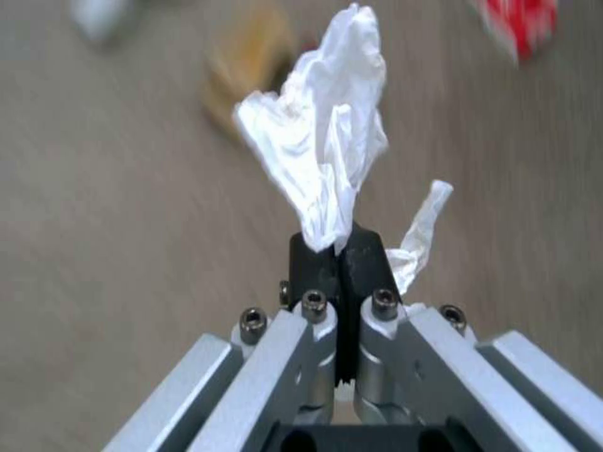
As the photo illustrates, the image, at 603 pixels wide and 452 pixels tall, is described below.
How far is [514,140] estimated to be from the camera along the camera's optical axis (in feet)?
1.613

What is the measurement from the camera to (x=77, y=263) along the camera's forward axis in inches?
15.19

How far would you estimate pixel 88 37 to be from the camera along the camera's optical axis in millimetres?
564

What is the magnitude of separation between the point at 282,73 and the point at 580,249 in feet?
1.468

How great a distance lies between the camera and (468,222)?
0.426 metres

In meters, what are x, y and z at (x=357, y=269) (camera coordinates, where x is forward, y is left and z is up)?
(0.105, -0.019, -0.011)

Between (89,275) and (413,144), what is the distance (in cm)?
47.4

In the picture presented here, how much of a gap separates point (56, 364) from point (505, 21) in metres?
0.792

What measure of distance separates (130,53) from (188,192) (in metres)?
0.272

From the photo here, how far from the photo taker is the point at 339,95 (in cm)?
12.2

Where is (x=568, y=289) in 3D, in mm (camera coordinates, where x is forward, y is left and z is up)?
(391, -339, -59)

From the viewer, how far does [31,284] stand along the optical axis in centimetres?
37.4

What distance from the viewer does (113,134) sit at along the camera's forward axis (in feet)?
1.551

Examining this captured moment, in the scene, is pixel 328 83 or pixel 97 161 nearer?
pixel 328 83

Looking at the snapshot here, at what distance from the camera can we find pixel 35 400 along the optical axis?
1.062ft

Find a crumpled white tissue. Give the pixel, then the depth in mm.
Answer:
[327,157], 117 mm

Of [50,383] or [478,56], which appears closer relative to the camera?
[50,383]

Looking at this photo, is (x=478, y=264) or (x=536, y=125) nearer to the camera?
(x=478, y=264)
